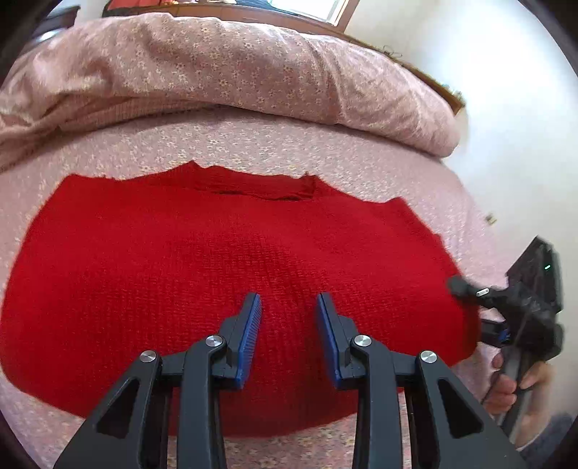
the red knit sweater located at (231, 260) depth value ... 139 millimetres
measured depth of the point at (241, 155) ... 265 millimetres
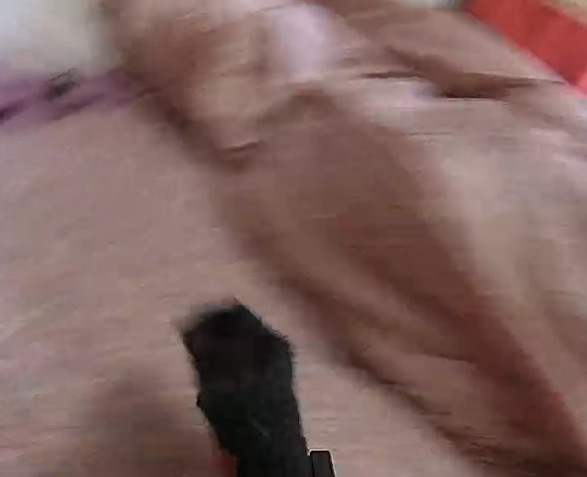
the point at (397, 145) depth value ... 281 millimetres
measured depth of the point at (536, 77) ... 510 millimetres
